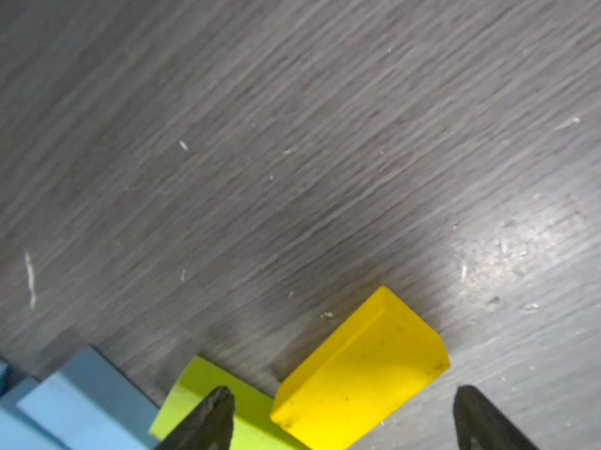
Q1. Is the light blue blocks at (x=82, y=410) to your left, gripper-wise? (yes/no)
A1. Yes

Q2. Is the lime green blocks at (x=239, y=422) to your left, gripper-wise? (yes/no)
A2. Yes

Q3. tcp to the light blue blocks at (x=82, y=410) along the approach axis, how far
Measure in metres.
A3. 0.007 m

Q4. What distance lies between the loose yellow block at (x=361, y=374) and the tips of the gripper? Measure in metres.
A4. 0.013 m

